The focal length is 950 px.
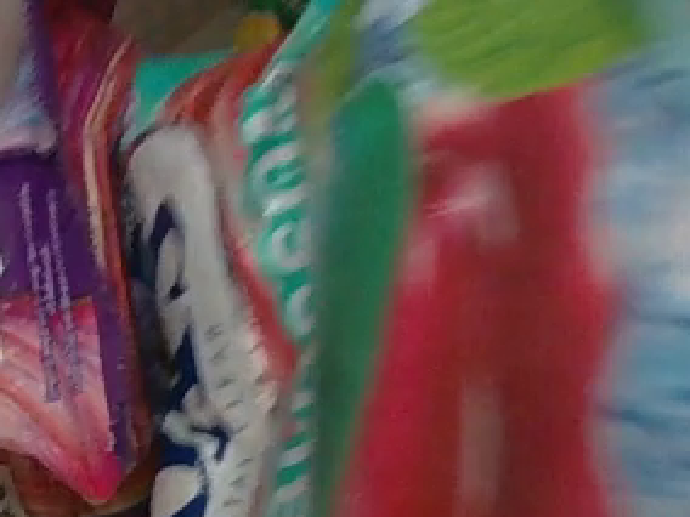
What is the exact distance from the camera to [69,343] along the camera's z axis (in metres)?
0.105

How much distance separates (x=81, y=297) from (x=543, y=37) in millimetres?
59

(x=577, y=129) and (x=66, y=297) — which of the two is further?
(x=66, y=297)

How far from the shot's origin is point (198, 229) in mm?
109

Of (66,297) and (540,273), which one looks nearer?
(540,273)

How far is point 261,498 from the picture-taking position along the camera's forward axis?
0.290 feet

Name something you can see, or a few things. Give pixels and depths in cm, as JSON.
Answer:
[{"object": "purple packet", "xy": [37, 365], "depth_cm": 10.4}]

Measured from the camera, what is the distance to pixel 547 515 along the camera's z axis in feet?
0.205

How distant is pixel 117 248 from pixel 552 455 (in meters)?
0.067

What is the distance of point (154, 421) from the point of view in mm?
106

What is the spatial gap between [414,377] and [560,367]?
0.012 meters

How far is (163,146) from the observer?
0.119 meters

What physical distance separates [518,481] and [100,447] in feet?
0.173

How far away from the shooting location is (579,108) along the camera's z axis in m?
0.071

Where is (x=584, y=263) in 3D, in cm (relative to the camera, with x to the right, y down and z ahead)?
(1.5, 0.1, 6.6)

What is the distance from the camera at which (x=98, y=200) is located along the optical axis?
11.7cm

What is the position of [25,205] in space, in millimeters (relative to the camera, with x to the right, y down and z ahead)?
(-39, -7, 113)

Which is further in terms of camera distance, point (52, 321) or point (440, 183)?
point (52, 321)
